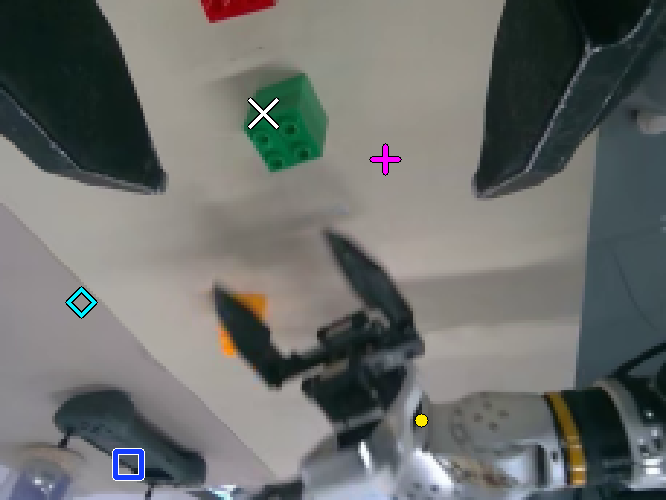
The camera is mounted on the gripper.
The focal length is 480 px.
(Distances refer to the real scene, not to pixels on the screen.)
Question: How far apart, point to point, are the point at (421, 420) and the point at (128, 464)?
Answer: Best guess: 47.4cm.

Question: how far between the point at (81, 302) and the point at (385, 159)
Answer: The distance is about 29.7cm.

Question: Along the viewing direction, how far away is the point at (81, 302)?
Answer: Somewhere near 42.0cm.

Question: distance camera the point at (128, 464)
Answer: About 62.6cm from the camera.

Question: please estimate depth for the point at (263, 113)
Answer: Close to 23.5cm.

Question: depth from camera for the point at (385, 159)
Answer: Depth: 28.7cm.

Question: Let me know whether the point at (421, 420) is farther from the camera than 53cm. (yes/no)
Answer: no

